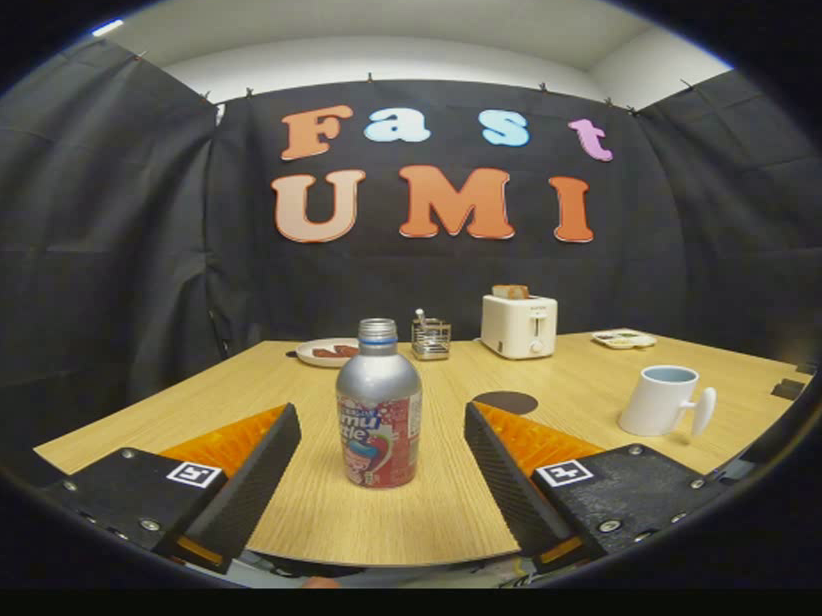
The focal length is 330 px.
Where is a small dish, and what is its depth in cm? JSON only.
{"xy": [623, 338], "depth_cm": 65.6}
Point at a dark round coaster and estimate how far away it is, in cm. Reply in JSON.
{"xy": [506, 401], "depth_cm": 43.3}
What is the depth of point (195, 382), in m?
0.524
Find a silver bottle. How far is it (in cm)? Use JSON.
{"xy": [378, 404], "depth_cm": 22.3}
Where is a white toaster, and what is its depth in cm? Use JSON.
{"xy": [518, 326], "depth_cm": 62.2}
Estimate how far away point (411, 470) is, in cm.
24.2
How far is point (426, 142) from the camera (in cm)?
91.0
